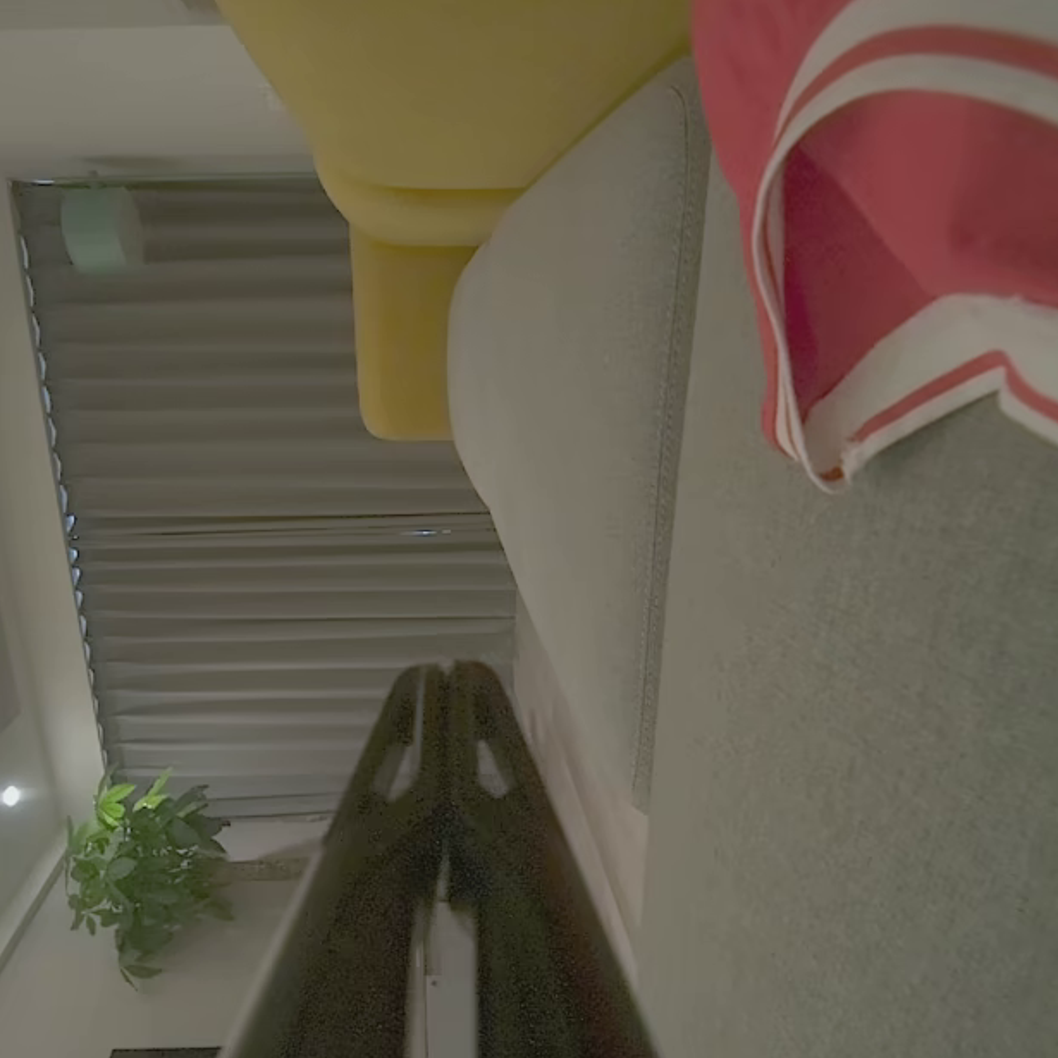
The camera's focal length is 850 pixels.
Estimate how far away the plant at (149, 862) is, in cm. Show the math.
Actual span ≈ 68.1 cm
Edges: (75, 920), (211, 815)
Span in pixels = √((211 - 75)² + (920 - 815)²) = 172 px
Depth = focal length × actual span / span in pixels = 850 × 68.1 / 172 = 336.5 cm
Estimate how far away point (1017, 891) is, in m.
0.167
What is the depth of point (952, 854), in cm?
18.6
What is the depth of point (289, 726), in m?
4.108
